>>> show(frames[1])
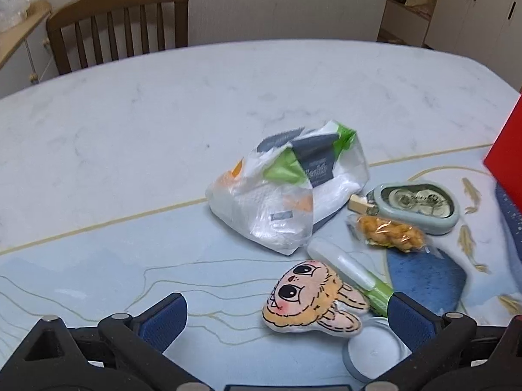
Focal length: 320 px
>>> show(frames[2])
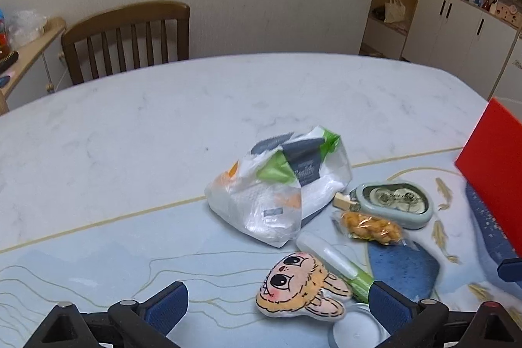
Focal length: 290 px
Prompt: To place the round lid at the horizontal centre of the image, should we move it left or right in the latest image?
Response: left

